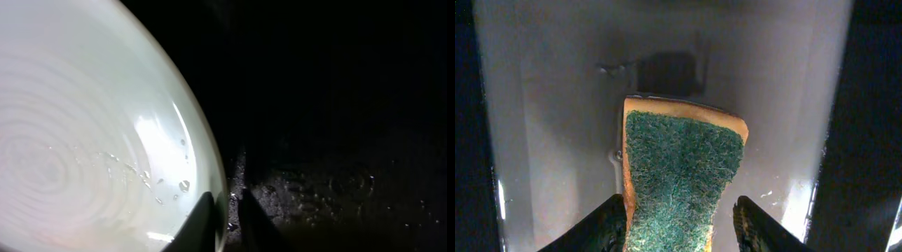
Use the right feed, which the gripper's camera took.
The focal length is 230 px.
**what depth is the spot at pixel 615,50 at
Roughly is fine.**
roughly 104 millimeters

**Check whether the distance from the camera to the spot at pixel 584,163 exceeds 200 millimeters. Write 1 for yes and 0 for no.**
0

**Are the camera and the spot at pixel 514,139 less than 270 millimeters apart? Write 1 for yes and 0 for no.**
1

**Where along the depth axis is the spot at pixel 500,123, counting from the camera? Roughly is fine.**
roughly 107 millimeters

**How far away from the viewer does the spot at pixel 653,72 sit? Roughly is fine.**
roughly 107 millimeters

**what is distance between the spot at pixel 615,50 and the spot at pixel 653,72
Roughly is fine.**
roughly 20 millimeters

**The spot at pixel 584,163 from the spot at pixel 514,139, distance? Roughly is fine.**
roughly 35 millimeters

